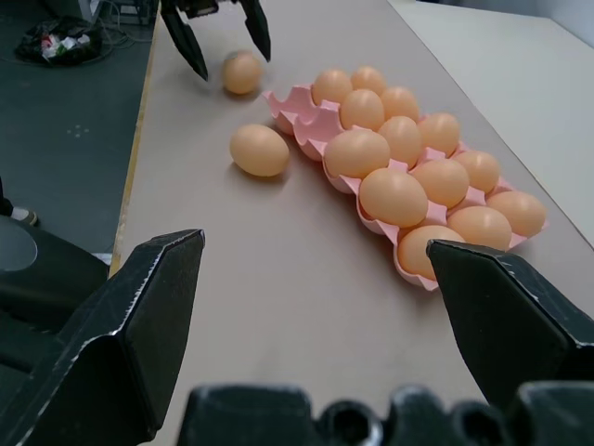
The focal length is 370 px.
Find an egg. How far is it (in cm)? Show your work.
Position in the image: (393, 197)
Edges: (360, 187), (427, 207)
Size in the image = √((427 − 360)² + (207 − 187)²) = 70 px
True size ≈ 4.7 cm
Distance = focal length × true size ÷ size in the image = 370 × 4.7 ÷ 70 = 24.8 cm
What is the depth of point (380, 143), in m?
0.271
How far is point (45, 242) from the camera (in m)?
0.391
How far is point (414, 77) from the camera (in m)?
0.469
